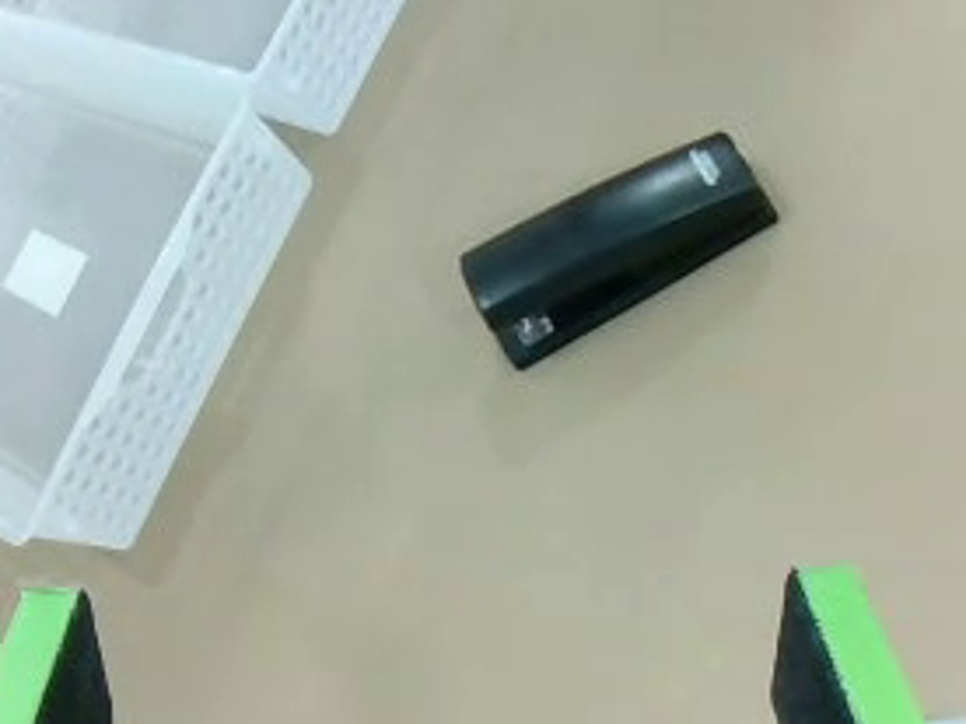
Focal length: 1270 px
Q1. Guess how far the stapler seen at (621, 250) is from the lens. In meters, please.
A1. 0.457 meters

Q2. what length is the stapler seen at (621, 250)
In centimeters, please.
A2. 11.0 centimeters

